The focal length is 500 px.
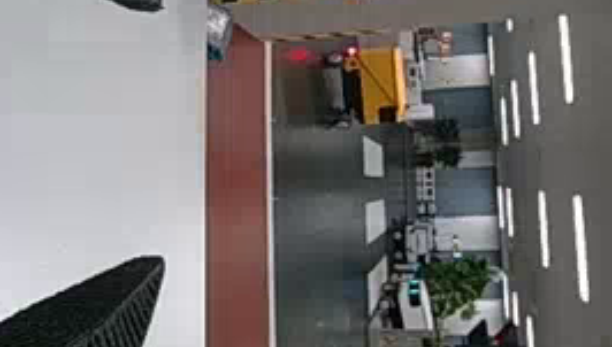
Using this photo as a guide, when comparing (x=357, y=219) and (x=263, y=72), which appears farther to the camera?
(x=357, y=219)

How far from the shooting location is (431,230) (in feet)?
31.007

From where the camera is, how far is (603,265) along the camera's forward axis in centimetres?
495.1

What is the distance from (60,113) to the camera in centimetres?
42.2

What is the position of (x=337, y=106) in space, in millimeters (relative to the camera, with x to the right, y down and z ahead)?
(340, -716, 5297)

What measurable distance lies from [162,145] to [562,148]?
22.624 ft

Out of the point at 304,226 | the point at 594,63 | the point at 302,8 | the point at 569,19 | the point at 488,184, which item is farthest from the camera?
the point at 488,184

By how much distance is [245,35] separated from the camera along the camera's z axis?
2.945m

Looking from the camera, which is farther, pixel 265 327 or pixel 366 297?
pixel 366 297

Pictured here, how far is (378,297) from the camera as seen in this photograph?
7.292 metres

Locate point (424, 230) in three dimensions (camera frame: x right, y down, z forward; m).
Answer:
(2.265, 1.086, 9.441)

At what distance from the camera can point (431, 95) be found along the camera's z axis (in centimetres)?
1001.4

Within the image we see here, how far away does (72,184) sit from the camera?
0.436 m

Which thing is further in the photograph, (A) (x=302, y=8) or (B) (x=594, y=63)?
(B) (x=594, y=63)

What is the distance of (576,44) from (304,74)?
11.369 feet

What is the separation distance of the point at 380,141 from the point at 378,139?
0.187 meters

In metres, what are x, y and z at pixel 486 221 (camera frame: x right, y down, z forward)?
(3.504, 0.937, 9.469)

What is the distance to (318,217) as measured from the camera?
4441 mm

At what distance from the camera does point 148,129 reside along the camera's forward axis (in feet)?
1.755

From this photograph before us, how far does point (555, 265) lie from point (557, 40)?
11.068 ft

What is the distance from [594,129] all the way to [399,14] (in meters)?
3.525

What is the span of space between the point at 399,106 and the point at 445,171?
5.371 meters

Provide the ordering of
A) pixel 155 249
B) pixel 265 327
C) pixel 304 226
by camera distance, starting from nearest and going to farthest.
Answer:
pixel 155 249
pixel 265 327
pixel 304 226
